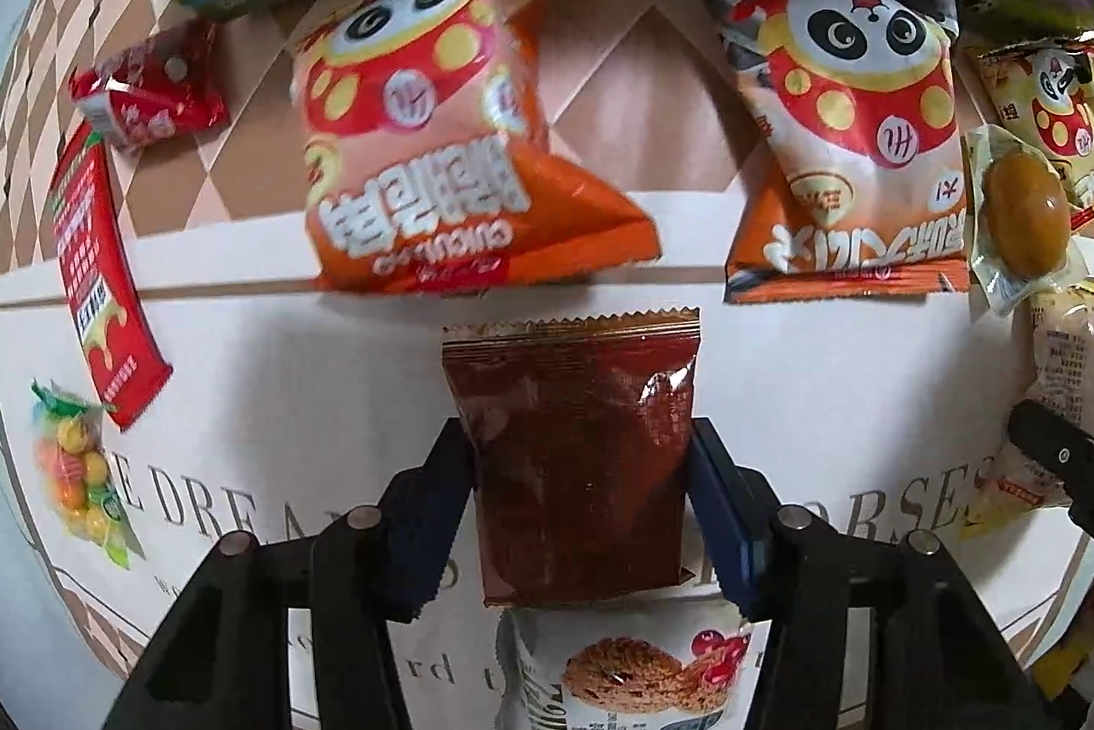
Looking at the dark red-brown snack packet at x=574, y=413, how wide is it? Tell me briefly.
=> 0.048 m wide.
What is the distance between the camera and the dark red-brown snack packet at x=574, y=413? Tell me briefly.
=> Depth: 0.102 m.
